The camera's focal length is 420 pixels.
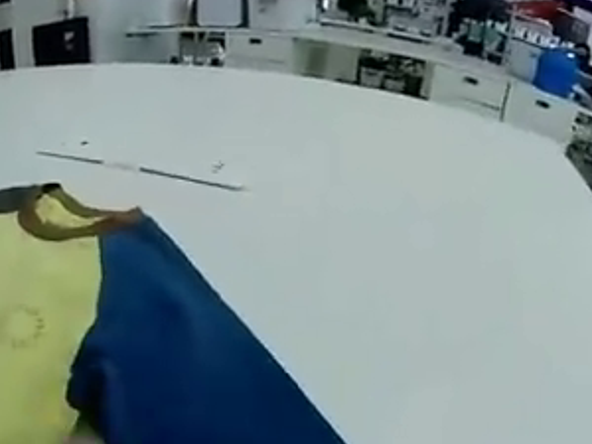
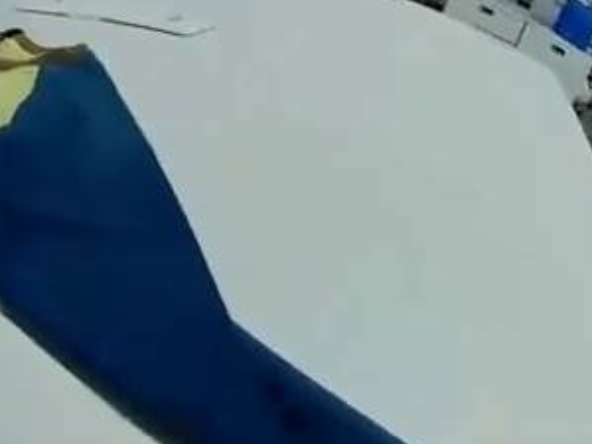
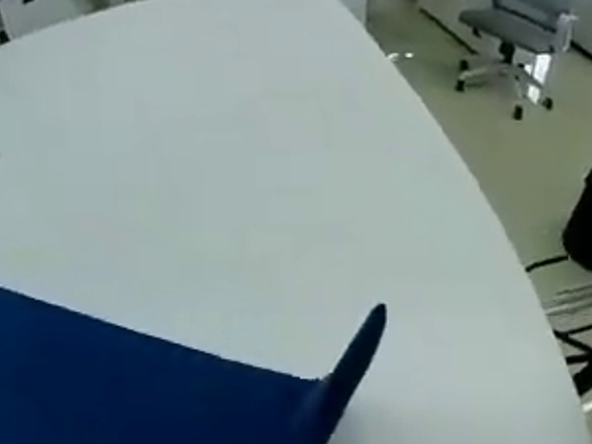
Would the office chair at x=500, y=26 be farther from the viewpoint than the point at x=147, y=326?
Yep
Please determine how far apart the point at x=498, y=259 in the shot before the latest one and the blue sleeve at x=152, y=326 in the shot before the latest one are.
19.6 cm
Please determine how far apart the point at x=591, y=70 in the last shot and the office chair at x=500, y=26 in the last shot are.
163.5 cm
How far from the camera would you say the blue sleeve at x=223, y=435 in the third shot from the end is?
16.9 cm
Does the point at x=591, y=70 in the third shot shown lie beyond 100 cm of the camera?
Yep
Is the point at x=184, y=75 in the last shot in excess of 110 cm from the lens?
Nope
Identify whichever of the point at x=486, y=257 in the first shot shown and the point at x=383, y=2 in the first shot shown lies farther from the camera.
The point at x=383, y=2 in the first shot shown
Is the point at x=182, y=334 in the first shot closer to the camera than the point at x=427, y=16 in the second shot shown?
Yep
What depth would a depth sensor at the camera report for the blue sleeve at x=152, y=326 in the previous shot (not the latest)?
14.6 cm
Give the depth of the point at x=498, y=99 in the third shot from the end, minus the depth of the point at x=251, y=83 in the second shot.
157.3 cm
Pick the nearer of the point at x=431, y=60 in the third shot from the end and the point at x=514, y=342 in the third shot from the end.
The point at x=514, y=342 in the third shot from the end
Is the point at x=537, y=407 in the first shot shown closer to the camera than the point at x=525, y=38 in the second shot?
Yep
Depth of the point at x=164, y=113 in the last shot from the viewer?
40.6 cm
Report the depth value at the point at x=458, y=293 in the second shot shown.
20.2 cm
